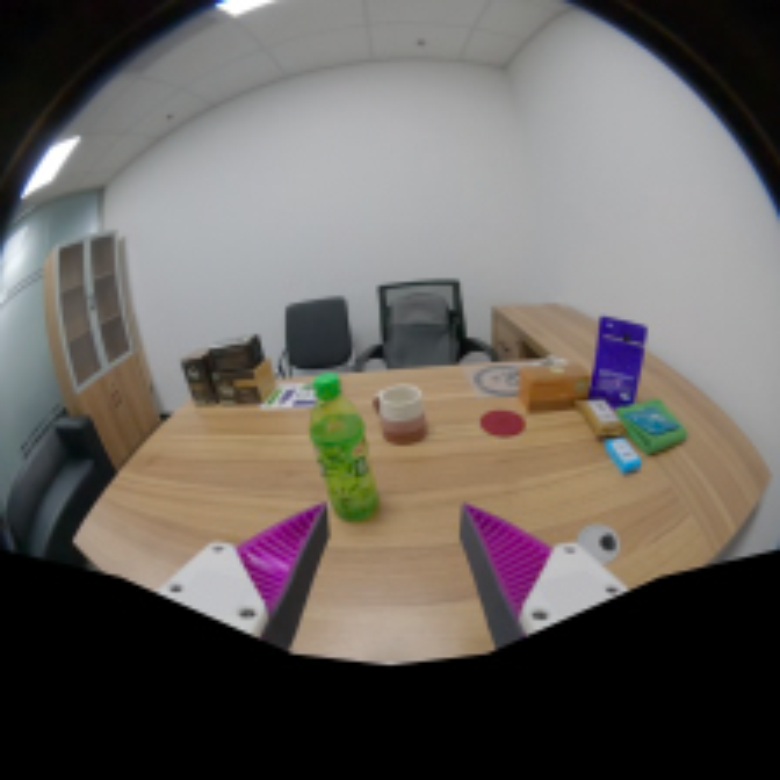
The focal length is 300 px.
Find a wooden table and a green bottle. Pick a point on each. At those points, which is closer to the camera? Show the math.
Wooden table: at (210, 499), depth ≈ 42.6 cm
Green bottle: at (342, 461), depth ≈ 33.8 cm
Comparison: 33.8 < 42.6
Closer: green bottle
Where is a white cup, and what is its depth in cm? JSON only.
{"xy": [402, 412], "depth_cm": 50.6}
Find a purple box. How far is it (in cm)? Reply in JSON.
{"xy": [618, 356], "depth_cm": 50.5}
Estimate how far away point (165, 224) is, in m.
1.56
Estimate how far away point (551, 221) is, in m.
1.39
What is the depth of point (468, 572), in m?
0.29
